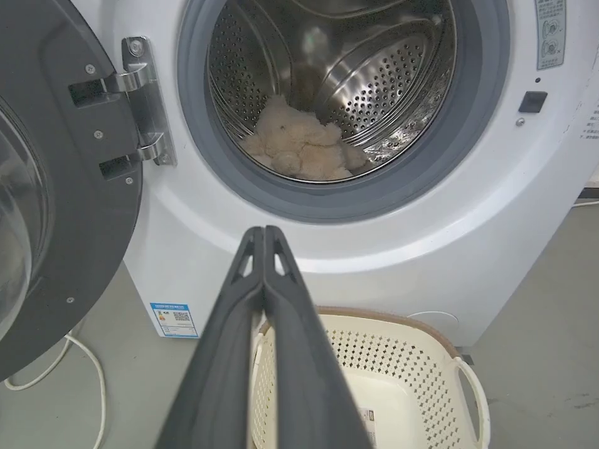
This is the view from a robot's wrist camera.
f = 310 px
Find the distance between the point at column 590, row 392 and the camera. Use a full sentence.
The point at column 590, row 392 sits 0.585 m from the camera.
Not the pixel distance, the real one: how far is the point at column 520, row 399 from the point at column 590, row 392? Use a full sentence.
The Euclidean distance from the point at column 520, row 399 to the point at column 590, row 392 measures 0.143 m.
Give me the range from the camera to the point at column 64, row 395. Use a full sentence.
The z-distance from the camera to the point at column 64, row 395 is 0.531 m.
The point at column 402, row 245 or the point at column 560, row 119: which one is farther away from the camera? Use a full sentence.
As for the point at column 402, row 245 and the point at column 560, row 119, the farther away is the point at column 402, row 245.
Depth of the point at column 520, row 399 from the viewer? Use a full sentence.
From where the picture was taken, the point at column 520, row 399 is about 0.575 m away.
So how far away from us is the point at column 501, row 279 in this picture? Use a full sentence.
The camera sees the point at column 501, row 279 at a depth of 0.494 m.
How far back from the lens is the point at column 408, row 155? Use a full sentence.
In this image, the depth of the point at column 408, row 155 is roughly 0.443 m.
